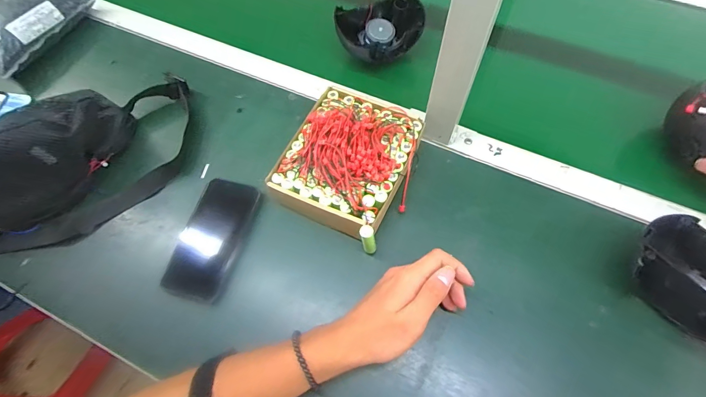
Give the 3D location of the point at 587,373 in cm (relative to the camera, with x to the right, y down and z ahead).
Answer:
(24.4, 18.3, 38.6)

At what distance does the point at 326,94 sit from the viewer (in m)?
0.48

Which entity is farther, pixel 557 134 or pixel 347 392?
pixel 557 134

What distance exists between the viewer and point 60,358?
3.781ft

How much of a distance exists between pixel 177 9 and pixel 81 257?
1.03 metres

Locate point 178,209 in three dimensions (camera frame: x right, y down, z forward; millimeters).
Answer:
(-220, 14, 472)

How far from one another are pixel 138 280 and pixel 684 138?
0.67m

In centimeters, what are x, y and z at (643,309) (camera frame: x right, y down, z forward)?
(31.9, 12.2, 40.7)

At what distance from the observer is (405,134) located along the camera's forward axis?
450 mm

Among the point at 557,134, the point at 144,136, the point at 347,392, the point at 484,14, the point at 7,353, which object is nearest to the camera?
the point at 484,14

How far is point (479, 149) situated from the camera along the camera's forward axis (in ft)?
1.64

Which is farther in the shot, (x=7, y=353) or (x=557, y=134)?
(x=7, y=353)

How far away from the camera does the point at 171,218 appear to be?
469 millimetres

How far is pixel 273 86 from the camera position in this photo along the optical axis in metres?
0.55

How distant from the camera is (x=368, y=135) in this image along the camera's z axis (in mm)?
430

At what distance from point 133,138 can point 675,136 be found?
2.315 feet

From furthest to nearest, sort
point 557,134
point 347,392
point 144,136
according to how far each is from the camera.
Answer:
point 557,134 → point 144,136 → point 347,392

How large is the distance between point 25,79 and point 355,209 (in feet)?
1.87

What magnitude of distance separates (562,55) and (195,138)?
709 mm

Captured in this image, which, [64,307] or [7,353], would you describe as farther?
[7,353]

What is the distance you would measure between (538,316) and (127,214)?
1.672 ft

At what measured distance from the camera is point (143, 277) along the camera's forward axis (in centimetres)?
43.8

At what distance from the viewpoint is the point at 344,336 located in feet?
1.10
